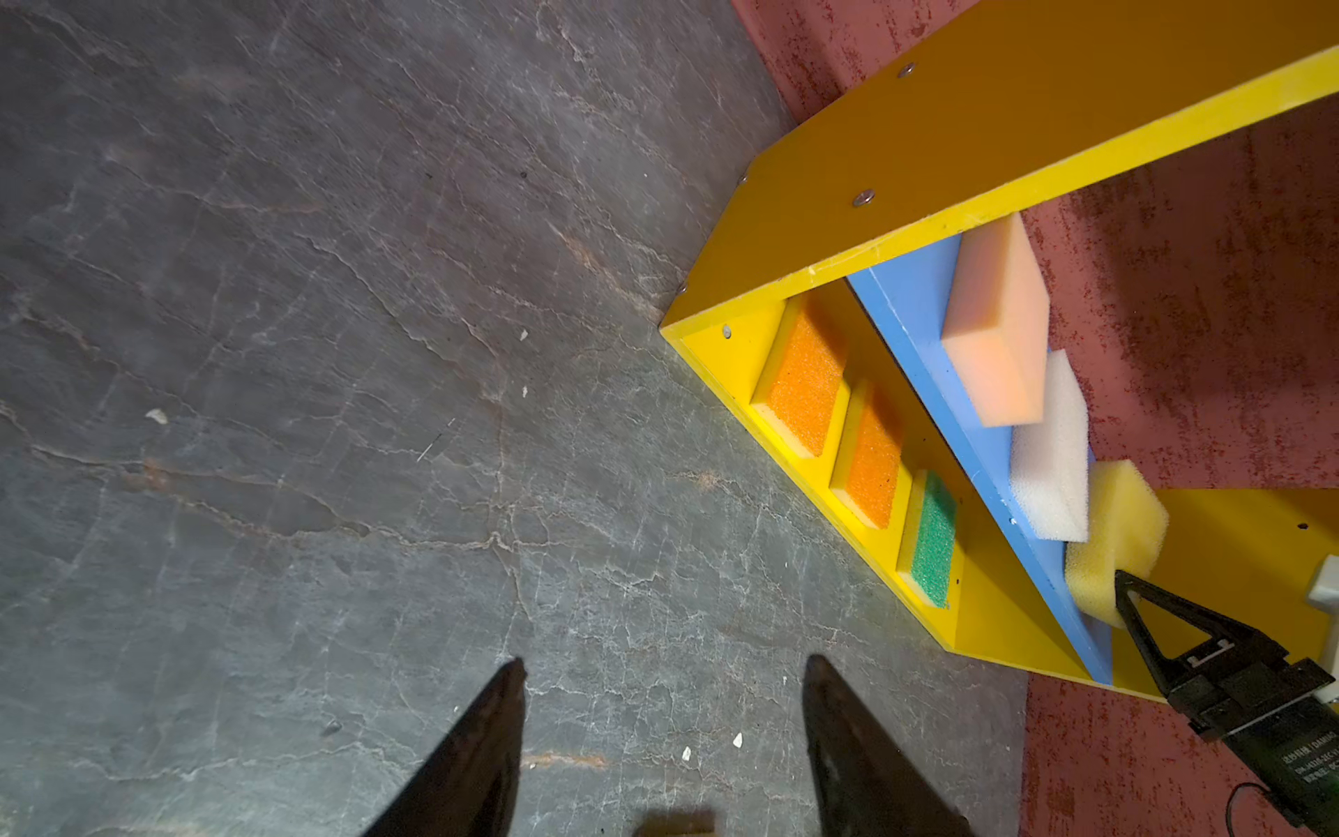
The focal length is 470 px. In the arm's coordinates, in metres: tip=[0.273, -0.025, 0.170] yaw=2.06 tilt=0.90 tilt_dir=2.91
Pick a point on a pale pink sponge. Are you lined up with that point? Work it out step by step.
Pale pink sponge: at (997, 321)
Where the gripper would land if it went straight down: (432, 584)
Gap right in the image ≈ 0.216 m
Gap up in the image ≈ 0.118 m
Image right, in the arm's axes = (cos(yaw), sin(yaw)) = (cos(2.06), sin(2.06)) = (-0.470, 0.883)
Image up, in the arm's axes = (-sin(yaw), cos(yaw)) = (-0.883, -0.470)
Move = gap right * image right + gap up * image up = 0.216 * (-0.470, 0.883) + 0.118 * (-0.883, -0.470) = (-0.206, 0.135) m
New position = tip + move = (0.273, -0.025) + (-0.206, 0.135) = (0.067, 0.110) m
Distance to move = sqrt((-0.206)^2 + 0.135^2) = 0.246 m
Lined up (within 0.02 m)? 0.246 >= 0.02, so no
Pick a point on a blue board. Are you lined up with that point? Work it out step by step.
Blue board: at (904, 289)
Where the gripper would land if it went straight down: (432, 584)
Gap right in the image ≈ 0.174 m
Gap up in the image ≈ 0.133 m
Image right, in the arm's axes = (cos(yaw), sin(yaw)) = (cos(2.06), sin(2.06)) = (-0.470, 0.883)
Image up, in the arm's axes = (-sin(yaw), cos(yaw)) = (-0.883, -0.470)
Move = gap right * image right + gap up * image up = 0.174 * (-0.470, 0.883) + 0.133 * (-0.883, -0.470) = (-0.199, 0.091) m
New position = tip + move = (0.273, -0.025) + (-0.199, 0.091) = (0.074, 0.066) m
Distance to move = sqrt((-0.199)^2 + 0.091^2) = 0.219 m
Lined up (within 0.02 m)? 0.219 >= 0.02, so no
